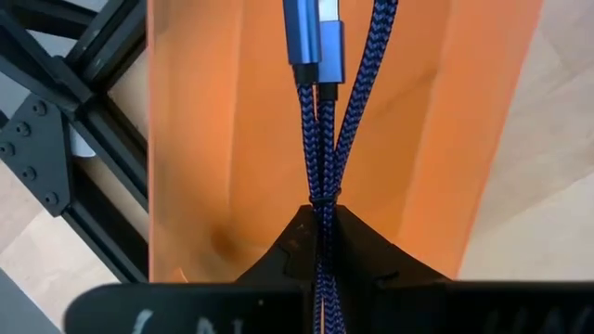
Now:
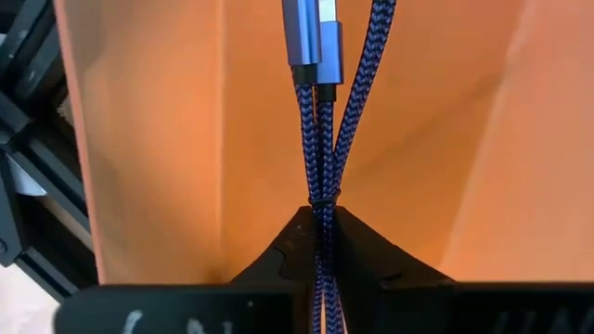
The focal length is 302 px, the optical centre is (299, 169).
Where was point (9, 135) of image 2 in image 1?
[77, 104]
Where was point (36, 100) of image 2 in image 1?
[98, 81]
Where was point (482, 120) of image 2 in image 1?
[426, 99]
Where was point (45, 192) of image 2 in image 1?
[94, 155]
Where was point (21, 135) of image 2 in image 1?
[84, 107]
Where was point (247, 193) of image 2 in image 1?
[252, 157]
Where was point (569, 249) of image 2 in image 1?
[496, 199]
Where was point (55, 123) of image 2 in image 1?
[107, 102]
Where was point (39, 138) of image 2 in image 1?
[97, 112]
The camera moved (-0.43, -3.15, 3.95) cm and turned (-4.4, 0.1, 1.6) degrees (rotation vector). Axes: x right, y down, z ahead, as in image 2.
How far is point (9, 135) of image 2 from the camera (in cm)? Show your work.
In image 1: (77, 104)
Lens distortion: small
With the camera's turn undone = (77, 104) rotated by (4.4, -0.1, -1.6) degrees = (70, 86)
Shift in x = 70 - 9 = 61 px
Pixels from centre = 70 - 299 = -229 px
Depth = (focal length * move right - pixels from centre * move ahead) / shift = (302 * (-0.43) - (-229) * 3.95) / 61 = (-129.86 - (-904.55)) / 61 = 774.69 / 61 = 12.7 cm
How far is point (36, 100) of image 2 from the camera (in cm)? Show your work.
In image 1: (98, 81)
Lens distortion: small
With the camera's turn undone = (98, 81) rotated by (4.4, -0.1, -1.6) degrees = (89, 61)
Shift in x = 89 - 36 = 53 px
Pixels from centre = 89 - 299 = -210 px
Depth = (focal length * move right - pixels from centre * move ahead) / shift = (302 * (-0.43) - (-210) * 3.95) / 53 = (-129.86 - (-829.5)) / 53 = 699.64 / 53 = 13.2 cm
